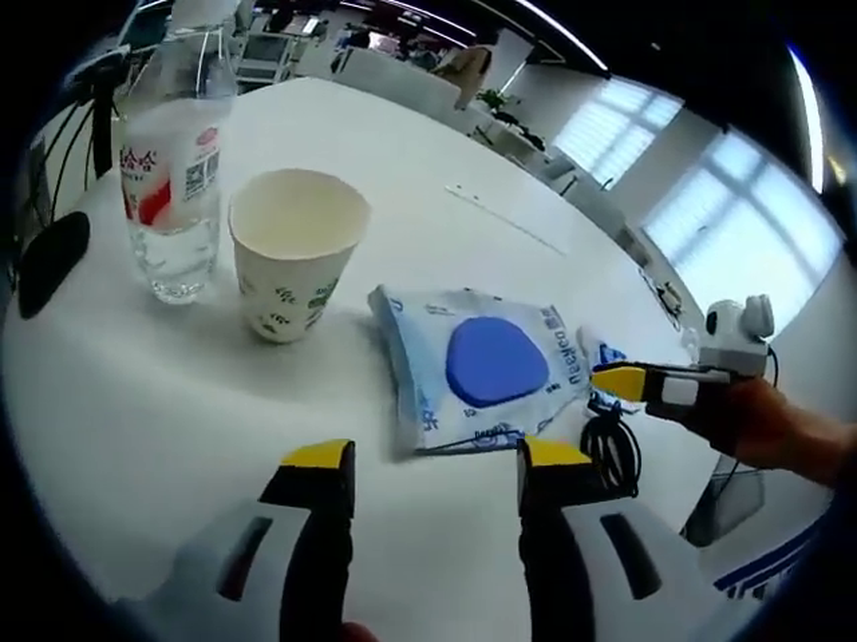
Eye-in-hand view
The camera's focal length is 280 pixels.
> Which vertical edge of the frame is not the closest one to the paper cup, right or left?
right
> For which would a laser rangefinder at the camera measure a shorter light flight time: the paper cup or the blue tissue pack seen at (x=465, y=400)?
the paper cup
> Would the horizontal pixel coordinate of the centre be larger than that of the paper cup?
yes
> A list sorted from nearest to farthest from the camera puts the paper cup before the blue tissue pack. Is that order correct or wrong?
correct
